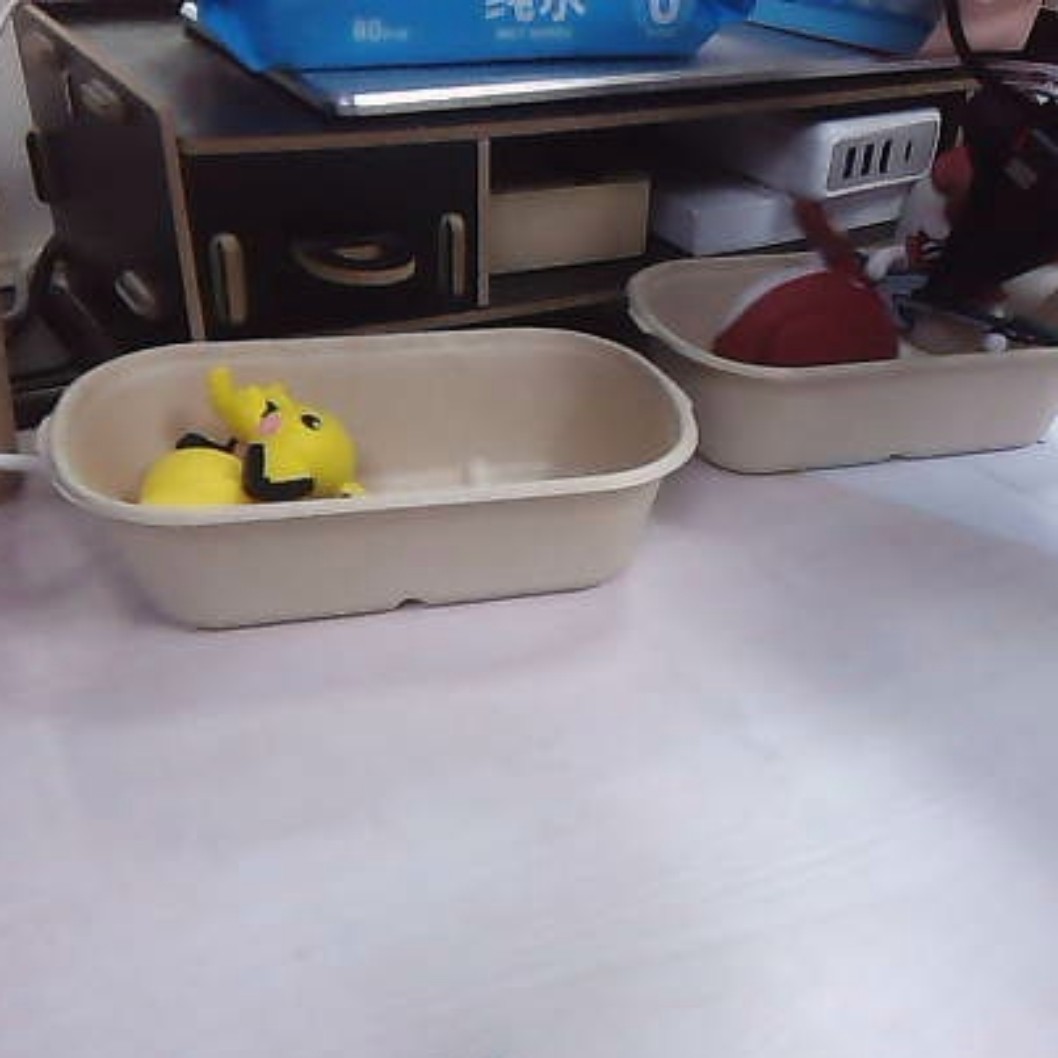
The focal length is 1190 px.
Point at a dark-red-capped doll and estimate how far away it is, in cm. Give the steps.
Position in the image: (802, 321)
Edges: (778, 284), (897, 352)
Size in pixels = √((897 − 778)² + (352 − 284)²) = 137 px
Physical size ≈ 5.0 cm
Distance = focal length × physical size ÷ size in pixels = 1190 × 5.0 ÷ 137 = 43.4 cm
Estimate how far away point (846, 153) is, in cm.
50.2
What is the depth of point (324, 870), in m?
0.273
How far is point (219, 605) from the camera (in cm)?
33.3
